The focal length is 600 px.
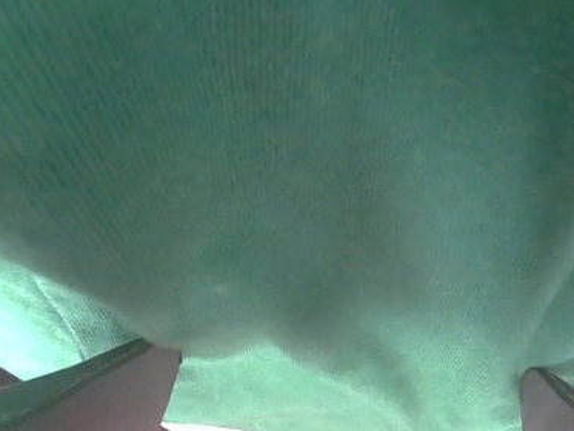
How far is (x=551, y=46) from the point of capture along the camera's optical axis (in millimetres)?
73

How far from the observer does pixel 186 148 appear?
94mm

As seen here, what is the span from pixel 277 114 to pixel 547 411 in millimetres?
84

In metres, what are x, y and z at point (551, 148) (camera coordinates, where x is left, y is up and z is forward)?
(-0.037, 0.009, 0.083)

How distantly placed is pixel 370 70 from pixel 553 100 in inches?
0.96

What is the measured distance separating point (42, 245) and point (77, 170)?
2.2cm

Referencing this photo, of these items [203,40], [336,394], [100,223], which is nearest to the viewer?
[203,40]

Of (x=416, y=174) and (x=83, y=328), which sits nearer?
(x=416, y=174)

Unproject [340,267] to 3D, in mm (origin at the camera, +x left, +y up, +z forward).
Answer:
(-10, -10, 110)

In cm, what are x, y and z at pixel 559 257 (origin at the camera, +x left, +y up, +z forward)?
(-4.7, -0.7, 10.0)

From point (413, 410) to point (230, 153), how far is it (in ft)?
0.281

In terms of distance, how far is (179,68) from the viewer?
83 mm

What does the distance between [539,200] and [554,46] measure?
0.026m

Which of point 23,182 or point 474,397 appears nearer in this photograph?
point 23,182

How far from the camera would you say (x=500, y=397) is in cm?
13.8

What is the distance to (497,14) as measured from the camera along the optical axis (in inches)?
2.80

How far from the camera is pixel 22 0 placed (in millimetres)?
77

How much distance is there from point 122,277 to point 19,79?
4.5cm

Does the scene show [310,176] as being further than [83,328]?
No

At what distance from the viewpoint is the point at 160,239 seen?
0.362 feet

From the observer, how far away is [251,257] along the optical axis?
0.369ft

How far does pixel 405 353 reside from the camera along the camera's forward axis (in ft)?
0.414

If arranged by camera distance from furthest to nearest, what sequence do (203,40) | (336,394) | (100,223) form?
1. (336,394)
2. (100,223)
3. (203,40)
